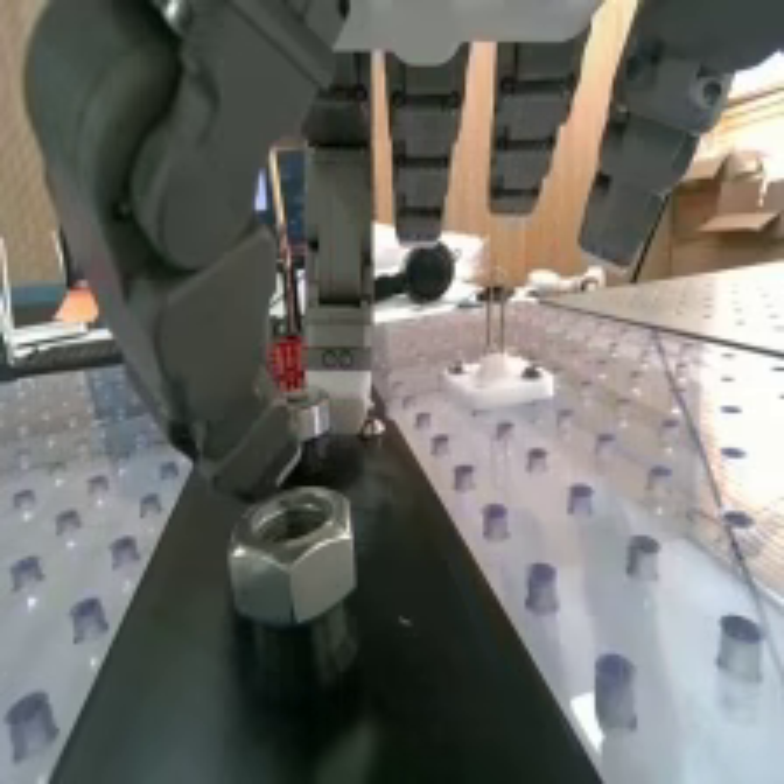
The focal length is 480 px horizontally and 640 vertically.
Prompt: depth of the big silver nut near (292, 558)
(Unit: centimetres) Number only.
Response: 7

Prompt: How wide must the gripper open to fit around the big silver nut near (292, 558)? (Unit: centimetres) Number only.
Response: 2

